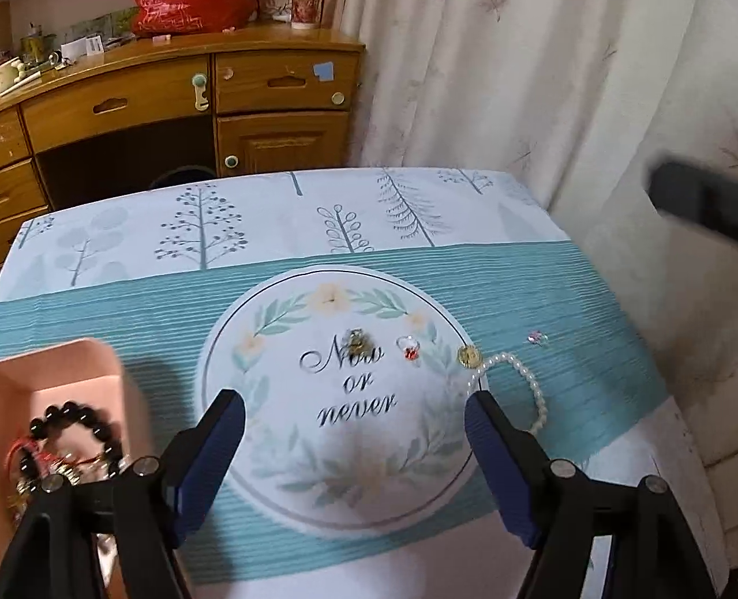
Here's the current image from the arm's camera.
Q1. Distance of the tiny pink stud from the lens, in cm?
A1. 28.8 cm

Q2. Give a pixel on the gold disc, and its distance along the optical axis in cm.
A2. x=468, y=356, 25.9 cm

Q3. The small gold charm located at x=354, y=339 is how far from the camera, in cm?
A3. 25.4 cm

Q4. Which has more distance from the camera: the spot at x=224, y=172 or the spot at x=609, y=118?
A4. the spot at x=224, y=172

Q5. How far off is the spot at x=109, y=170 from whoever took this picture, in cm?
A5. 71.7 cm

Q6. Check: the tablecloth located at x=122, y=312 nearer than 50 cm to camera?
A6. yes

